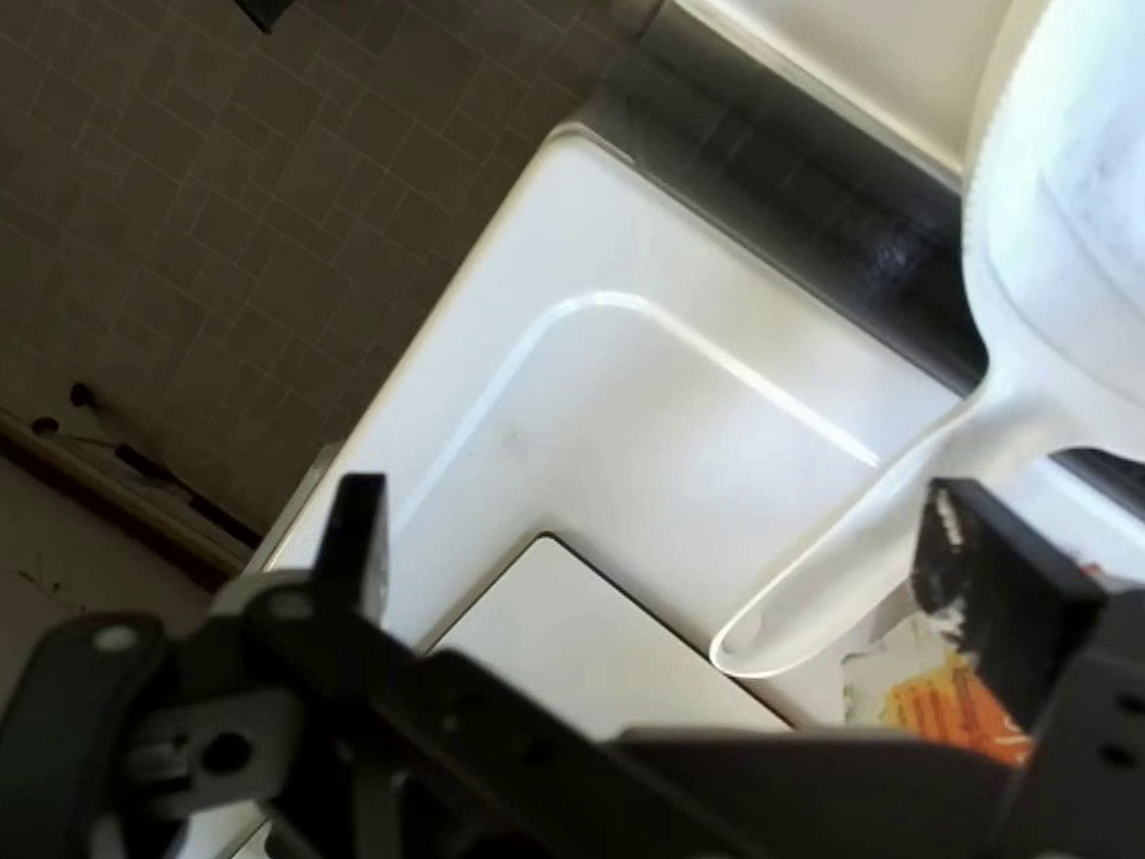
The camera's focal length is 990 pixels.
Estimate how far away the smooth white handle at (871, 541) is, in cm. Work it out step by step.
Real span: about 13.4 cm
Edge pixels: (721, 668), (1038, 402)
Span in pixels = sqrt((1038 - 721)^2 + (668 - 402)^2) = 414 px
Depth = focal length * real span / span in pixels = 990 * 13.4 / 414 = 32.0 cm
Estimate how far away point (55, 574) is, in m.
1.426
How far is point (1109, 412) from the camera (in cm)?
30.7
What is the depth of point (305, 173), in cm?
133.9
